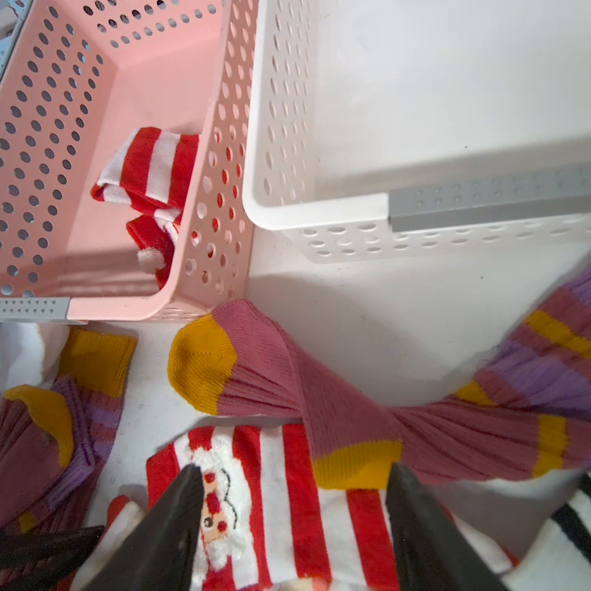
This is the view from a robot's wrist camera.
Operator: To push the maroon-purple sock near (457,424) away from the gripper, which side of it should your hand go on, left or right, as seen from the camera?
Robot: Left
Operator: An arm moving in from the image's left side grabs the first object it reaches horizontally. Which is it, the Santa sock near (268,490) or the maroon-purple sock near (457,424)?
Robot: The Santa sock
